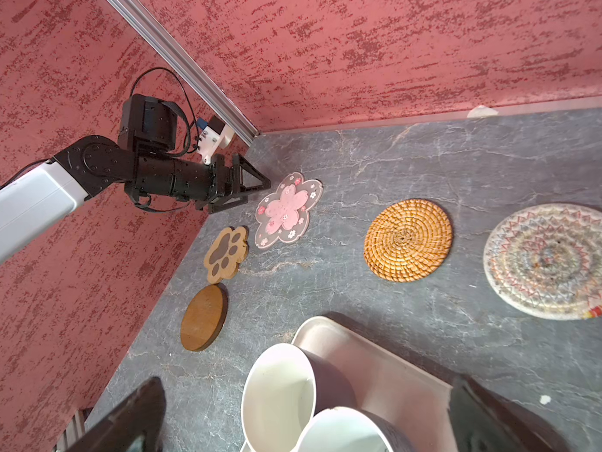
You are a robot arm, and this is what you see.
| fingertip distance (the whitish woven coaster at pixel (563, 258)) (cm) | 28.1 |
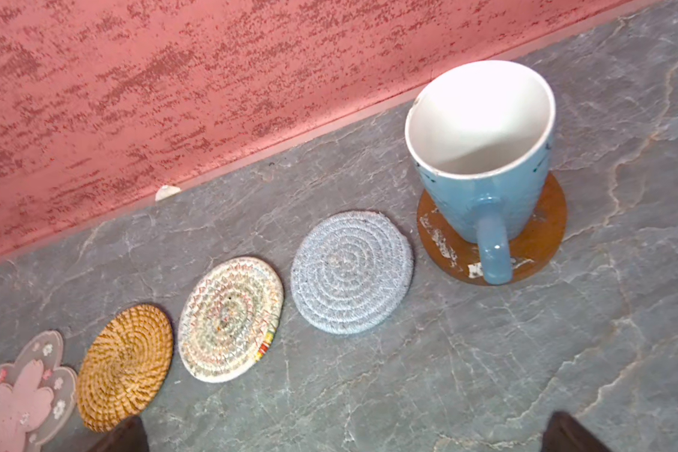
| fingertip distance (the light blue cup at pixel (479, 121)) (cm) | 23.1 |
